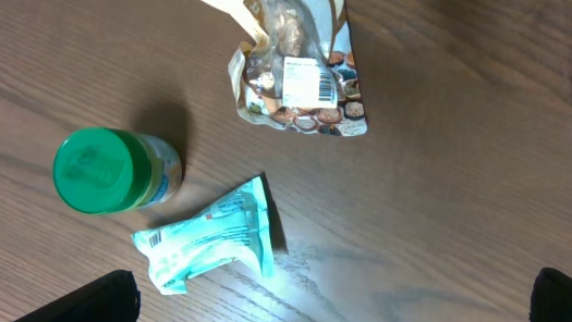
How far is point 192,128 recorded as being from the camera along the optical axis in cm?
34.5

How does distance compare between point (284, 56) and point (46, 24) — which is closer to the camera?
point (284, 56)

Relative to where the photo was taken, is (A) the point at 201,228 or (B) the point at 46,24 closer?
(A) the point at 201,228

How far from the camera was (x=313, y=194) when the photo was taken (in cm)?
32.4

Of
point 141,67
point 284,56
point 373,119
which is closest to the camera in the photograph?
point 284,56

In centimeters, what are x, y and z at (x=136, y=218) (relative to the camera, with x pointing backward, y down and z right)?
(-35.2, 5.6, -14.5)

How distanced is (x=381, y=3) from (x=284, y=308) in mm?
294

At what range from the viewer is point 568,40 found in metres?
0.293

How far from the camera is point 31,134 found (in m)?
0.373

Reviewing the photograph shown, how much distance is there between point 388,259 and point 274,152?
0.142 meters

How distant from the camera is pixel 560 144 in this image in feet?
0.955

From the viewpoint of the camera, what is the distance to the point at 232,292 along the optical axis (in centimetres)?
33.4

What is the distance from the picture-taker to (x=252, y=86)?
283 millimetres

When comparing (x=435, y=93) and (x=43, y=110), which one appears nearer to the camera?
(x=435, y=93)

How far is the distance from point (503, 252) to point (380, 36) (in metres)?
0.221

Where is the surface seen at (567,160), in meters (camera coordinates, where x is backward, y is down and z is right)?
(-0.290, -0.001, 0.243)

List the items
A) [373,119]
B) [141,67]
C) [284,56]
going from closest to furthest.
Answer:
[284,56], [373,119], [141,67]

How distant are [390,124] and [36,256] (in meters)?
0.374

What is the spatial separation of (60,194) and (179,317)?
159 millimetres

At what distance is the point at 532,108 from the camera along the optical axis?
0.970 ft

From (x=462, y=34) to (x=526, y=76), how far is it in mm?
67

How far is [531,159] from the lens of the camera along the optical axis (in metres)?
0.294

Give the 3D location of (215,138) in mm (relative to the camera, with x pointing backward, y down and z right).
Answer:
(-341, -21, -67)
